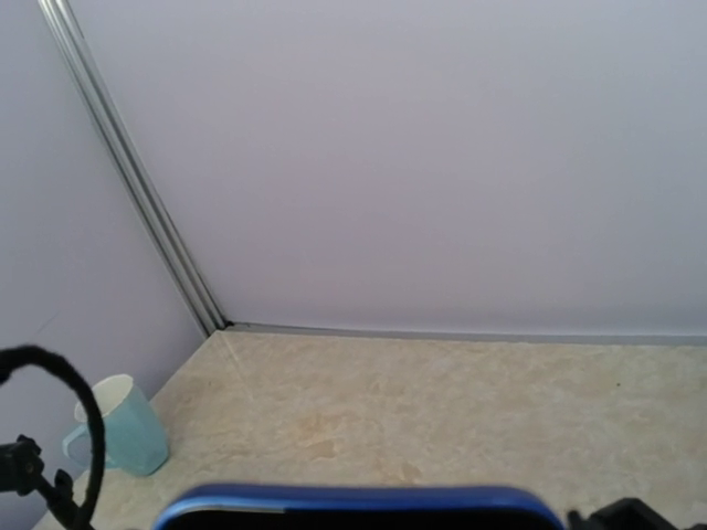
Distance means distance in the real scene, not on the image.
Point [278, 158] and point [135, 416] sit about 36.0cm from each other.
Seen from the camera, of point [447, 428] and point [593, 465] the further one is point [447, 428].
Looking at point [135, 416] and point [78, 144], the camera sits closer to point [135, 416].
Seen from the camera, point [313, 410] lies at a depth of 66.2cm.
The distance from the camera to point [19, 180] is 68.6cm.
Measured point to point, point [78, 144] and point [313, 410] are 50.5cm apart.
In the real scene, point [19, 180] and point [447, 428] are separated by 62.4cm, point to point.
